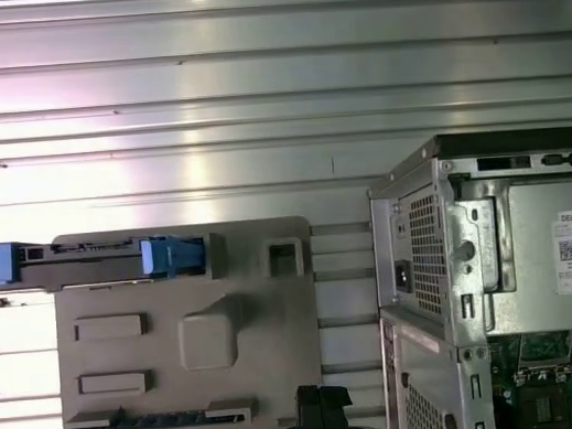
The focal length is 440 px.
**Let me check the distance from the disk @ column 86, row 258 to the point at column 407, row 181.**
0.192 m

**Which is further into the scene, the point at column 279, row 283 or the disk @ column 86, row 258?**
the point at column 279, row 283

**Is the point at column 75, row 425 nearer than 0.17 m to the camera or not?**
nope

**What distance is the point at column 422, row 133 from the camera at?**
0.385 m

**Camera distance of the point at column 433, row 236?**
0.263 m

**Tell me how far it is between the point at column 422, row 133 and the point at column 279, row 283.**
0.181 m

**I need to know: is the point at column 535, row 410 nearer the camera than the point at column 407, row 181 is?**
nope

